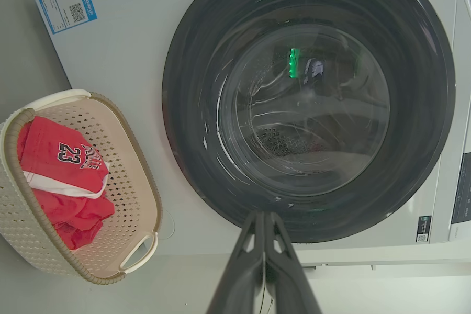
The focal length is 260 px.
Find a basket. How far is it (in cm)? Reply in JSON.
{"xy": [98, 254], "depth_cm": 45.5}
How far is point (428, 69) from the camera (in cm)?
37.0
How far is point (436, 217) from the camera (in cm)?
51.3
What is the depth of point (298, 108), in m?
0.47
